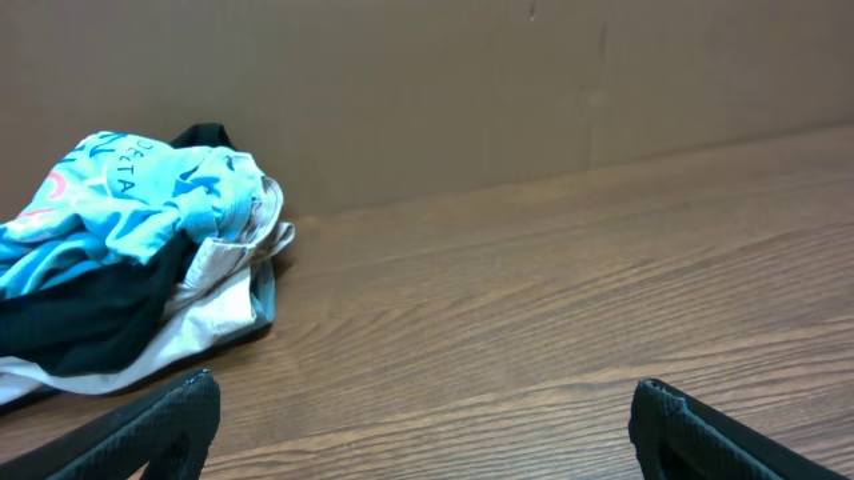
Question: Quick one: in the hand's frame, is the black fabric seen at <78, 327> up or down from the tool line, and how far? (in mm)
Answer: You'd move 117 millimeters down.

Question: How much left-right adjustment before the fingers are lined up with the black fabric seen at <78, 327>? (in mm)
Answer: 248 millimeters left, more or less.

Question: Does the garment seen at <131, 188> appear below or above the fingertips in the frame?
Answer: In the frame, the garment seen at <131, 188> is above the fingertips.

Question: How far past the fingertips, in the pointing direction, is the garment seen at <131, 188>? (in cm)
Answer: Estimated 30.7 centimeters.

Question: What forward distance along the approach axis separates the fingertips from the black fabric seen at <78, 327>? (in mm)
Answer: 175 millimeters ahead.

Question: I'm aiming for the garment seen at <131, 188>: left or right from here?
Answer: That's left.

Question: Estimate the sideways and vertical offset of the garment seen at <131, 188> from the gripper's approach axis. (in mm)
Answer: Move the gripper 274 millimeters left and 59 millimeters down.

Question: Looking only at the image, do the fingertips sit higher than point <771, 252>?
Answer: No.

